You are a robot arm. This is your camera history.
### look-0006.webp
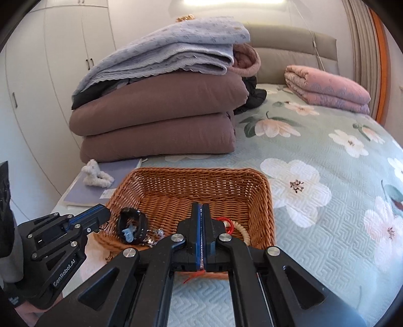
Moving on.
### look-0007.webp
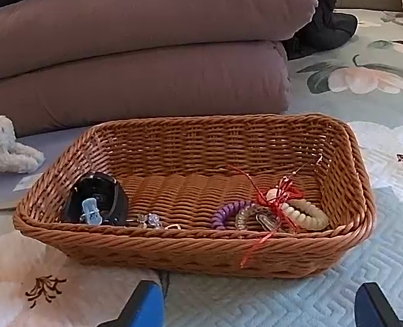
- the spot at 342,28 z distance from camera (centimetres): 86
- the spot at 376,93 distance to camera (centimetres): 56
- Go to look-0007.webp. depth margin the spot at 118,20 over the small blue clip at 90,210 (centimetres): 20
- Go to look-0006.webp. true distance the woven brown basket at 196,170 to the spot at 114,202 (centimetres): 18
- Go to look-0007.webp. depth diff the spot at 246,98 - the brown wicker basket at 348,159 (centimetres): 22
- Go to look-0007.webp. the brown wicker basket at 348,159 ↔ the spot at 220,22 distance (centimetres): 29
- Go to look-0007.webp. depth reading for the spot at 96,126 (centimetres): 41
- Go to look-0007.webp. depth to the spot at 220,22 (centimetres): 49
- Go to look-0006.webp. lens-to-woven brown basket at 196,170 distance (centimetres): 30
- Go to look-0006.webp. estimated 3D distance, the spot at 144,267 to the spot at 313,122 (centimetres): 75
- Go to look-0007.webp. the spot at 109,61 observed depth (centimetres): 53
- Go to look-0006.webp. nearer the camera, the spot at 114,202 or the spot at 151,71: spot at 114,202
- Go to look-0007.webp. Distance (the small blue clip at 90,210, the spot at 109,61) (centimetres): 31
